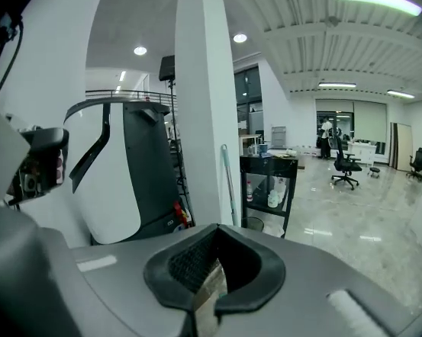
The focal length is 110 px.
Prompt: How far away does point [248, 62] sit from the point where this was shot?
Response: 444 cm

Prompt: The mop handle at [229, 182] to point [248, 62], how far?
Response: 702 cm

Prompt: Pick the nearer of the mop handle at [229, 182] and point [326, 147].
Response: the mop handle at [229, 182]

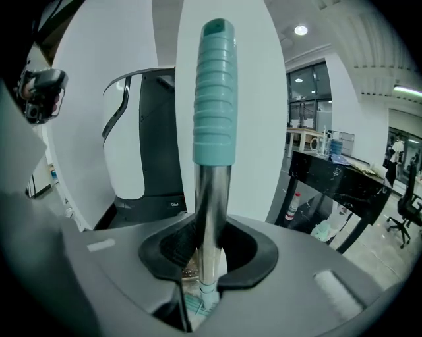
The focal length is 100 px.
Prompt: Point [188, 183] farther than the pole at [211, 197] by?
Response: 29 cm

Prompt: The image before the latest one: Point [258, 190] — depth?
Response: 135 cm

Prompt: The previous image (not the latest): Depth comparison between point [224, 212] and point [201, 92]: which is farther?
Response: point [224, 212]

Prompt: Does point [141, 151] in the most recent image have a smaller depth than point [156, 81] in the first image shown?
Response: yes

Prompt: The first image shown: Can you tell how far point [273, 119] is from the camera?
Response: 468 cm

